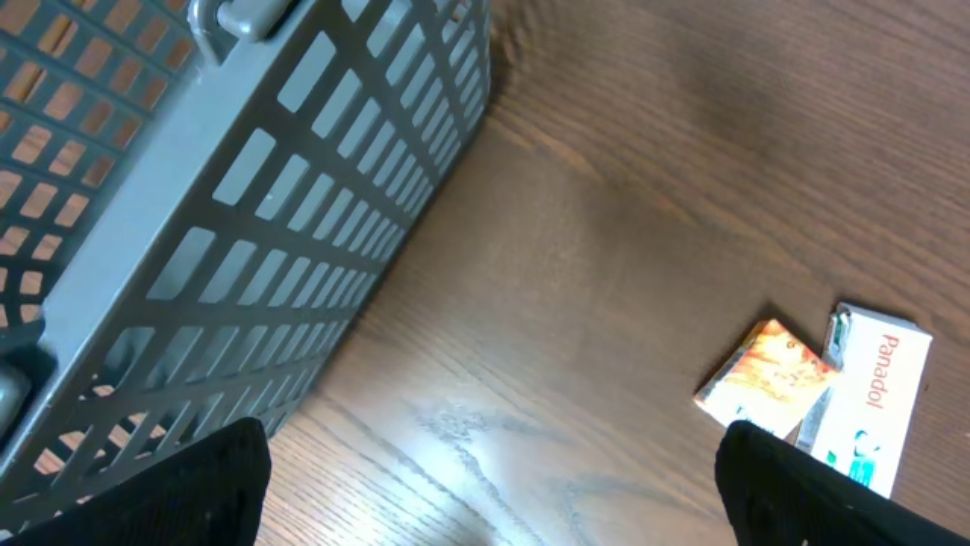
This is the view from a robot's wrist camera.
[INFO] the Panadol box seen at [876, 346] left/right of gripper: right
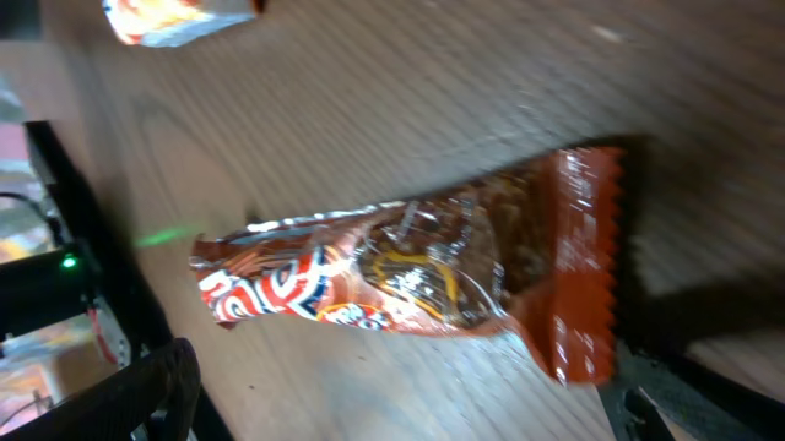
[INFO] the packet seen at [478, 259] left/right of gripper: right
